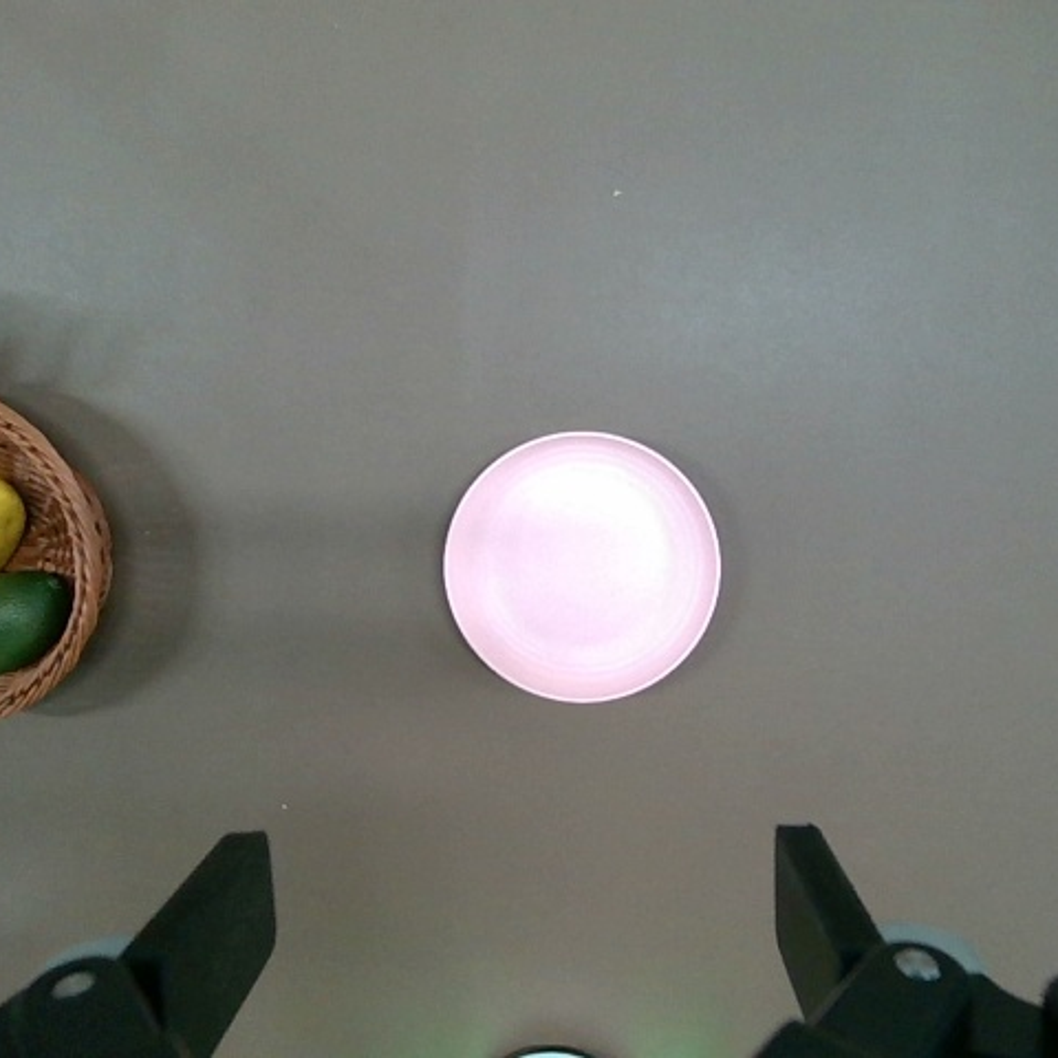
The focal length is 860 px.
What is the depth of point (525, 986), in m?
0.691
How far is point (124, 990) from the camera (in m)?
0.102
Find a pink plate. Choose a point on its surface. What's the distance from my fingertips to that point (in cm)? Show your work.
Where the fingertips would meet: at (524, 843), depth ~ 16.4 cm
Pink plate: at (583, 563), depth ~ 62.6 cm
Forward = object depth - fingertip depth = 62.6 - 16.4 = 46.2 cm
Right of the fingertips ~ 1.3 cm
Down from the fingertips ~ -3.7 cm
Distance = sqrt(forward**2 + right**2 + down**2) = sqrt(46.2**2 + 1.3**2 + (-3.7)**2) = 46.4 cm
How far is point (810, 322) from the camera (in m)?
0.600
